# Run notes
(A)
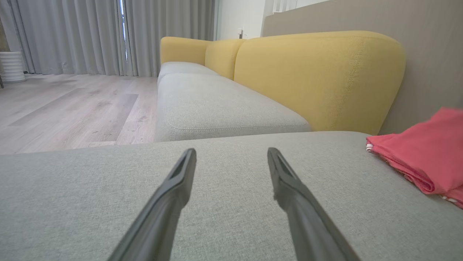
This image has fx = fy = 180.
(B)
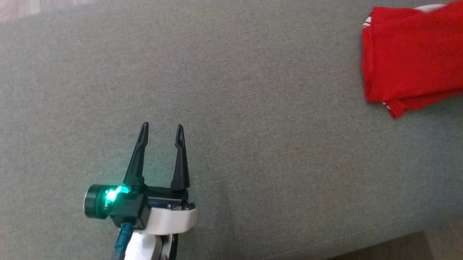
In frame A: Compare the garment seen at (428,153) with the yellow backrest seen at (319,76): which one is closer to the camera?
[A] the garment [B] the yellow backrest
A
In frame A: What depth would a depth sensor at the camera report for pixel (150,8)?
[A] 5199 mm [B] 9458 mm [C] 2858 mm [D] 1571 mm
C
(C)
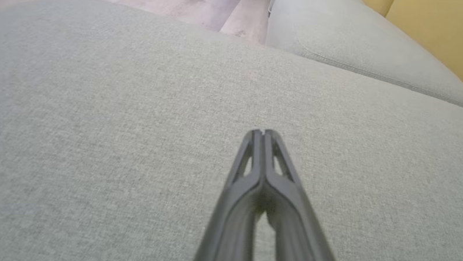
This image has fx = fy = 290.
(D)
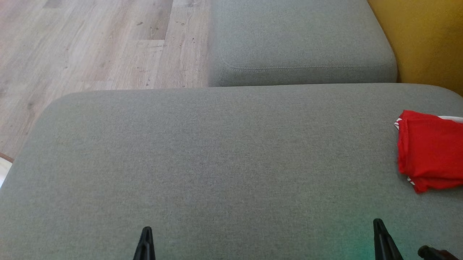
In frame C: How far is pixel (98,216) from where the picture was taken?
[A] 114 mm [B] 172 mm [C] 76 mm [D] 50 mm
B
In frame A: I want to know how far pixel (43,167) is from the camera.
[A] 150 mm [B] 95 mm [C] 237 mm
C
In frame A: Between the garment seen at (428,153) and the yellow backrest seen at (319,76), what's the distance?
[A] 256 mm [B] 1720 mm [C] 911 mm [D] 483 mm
D
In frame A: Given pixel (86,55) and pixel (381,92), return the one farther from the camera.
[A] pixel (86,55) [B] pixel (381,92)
A
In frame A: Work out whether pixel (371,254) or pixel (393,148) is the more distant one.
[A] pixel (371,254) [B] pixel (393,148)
B
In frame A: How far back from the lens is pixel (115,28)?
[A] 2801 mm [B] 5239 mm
A
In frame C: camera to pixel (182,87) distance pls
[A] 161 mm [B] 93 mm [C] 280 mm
C
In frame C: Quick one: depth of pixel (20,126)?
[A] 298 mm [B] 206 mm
B
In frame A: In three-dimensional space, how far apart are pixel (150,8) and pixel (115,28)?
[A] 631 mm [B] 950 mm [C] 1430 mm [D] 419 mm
A
